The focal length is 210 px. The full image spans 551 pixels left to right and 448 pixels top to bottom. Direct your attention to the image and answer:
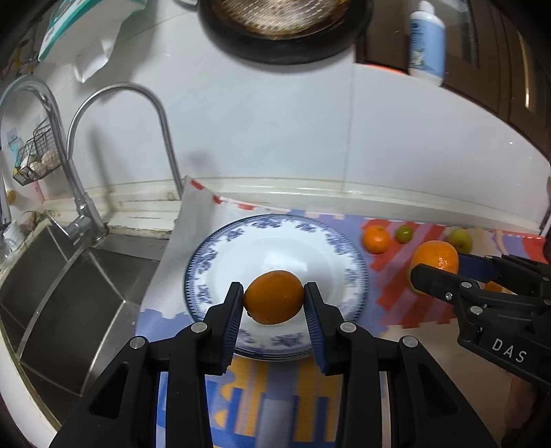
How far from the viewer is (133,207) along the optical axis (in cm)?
39.3

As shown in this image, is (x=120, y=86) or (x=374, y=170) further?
(x=374, y=170)

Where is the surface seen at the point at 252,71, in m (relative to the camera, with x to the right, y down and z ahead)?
(-0.028, -0.221, 0.225)

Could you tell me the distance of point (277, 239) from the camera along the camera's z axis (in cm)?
30.2

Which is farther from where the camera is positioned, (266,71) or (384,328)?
(266,71)

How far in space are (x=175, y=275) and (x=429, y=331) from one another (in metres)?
0.317

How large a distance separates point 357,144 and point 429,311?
9.79 inches

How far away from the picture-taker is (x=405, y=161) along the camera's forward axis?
0.887 ft

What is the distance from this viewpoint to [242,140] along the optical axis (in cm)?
29.6

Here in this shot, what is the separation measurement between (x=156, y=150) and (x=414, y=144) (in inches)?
17.07

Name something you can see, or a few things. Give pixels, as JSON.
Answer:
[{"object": "steel sink", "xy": [69, 293]}, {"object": "dark pan", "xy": [275, 31]}]

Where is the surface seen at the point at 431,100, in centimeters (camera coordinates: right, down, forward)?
(23.3, -19.6, 19.6)

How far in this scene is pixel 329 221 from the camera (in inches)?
12.80

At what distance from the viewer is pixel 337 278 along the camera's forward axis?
9.47 inches

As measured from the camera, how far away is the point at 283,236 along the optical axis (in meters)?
0.305

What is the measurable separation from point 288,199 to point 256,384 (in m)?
0.264

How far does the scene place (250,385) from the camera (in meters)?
0.155

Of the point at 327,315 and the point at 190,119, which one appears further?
the point at 190,119
